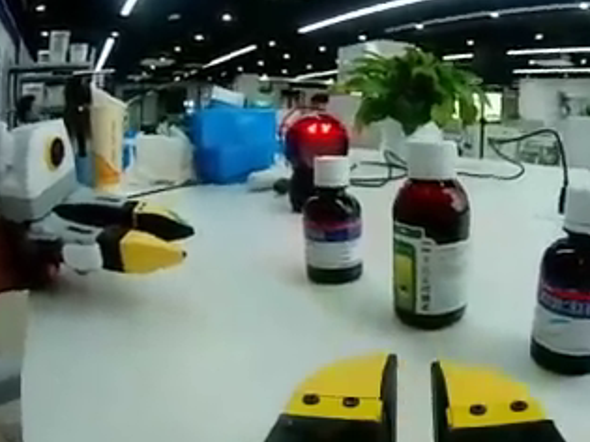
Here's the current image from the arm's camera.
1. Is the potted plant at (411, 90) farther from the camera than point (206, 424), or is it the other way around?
The potted plant at (411, 90) is the more distant one.
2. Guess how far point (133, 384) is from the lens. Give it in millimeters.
The camera is 198 mm from point (133, 384).
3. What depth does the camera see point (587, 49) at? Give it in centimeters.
Approximately 379.8 cm.
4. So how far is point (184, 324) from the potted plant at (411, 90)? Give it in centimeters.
They're about 79.5 cm apart.
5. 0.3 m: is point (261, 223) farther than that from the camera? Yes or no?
yes
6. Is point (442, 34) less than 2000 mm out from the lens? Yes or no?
no
